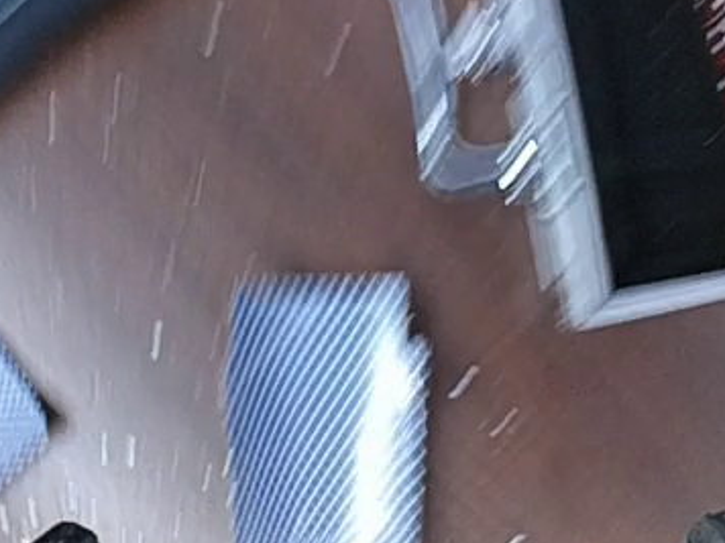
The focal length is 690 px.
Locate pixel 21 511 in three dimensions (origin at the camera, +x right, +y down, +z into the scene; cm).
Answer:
(-12.8, 9.3, 22.9)

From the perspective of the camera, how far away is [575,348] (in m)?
0.248

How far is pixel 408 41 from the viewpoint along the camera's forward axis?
0.249 m

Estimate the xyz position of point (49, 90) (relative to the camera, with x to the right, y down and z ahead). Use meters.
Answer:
(-0.120, -0.067, 0.238)

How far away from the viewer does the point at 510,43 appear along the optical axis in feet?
0.747

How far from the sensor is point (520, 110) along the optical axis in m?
0.249

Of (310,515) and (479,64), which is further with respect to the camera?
(479,64)

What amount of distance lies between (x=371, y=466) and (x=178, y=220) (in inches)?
4.28

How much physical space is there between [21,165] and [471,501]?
8.17 inches

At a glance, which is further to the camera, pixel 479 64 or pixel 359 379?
pixel 479 64

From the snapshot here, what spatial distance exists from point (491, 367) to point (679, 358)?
78 mm

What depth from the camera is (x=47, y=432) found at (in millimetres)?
231

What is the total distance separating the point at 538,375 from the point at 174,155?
0.508 feet

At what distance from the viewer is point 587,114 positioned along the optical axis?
8.94 inches

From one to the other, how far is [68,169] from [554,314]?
187 mm

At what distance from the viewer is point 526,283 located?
0.248 metres

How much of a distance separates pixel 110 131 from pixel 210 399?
4.09 inches

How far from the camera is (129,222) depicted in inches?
9.39

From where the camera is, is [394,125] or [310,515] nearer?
[310,515]

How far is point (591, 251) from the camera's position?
220 millimetres

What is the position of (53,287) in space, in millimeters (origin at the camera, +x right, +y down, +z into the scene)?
(-112, 8, 235)
